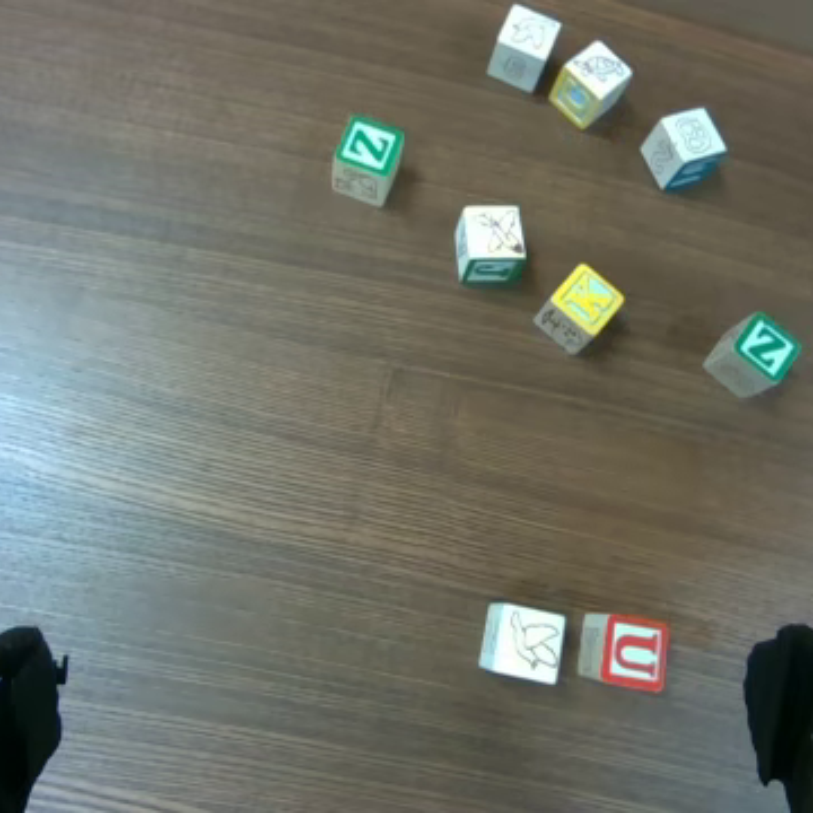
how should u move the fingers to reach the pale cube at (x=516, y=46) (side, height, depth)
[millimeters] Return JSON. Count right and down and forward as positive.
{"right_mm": 58, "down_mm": -75, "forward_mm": 393}
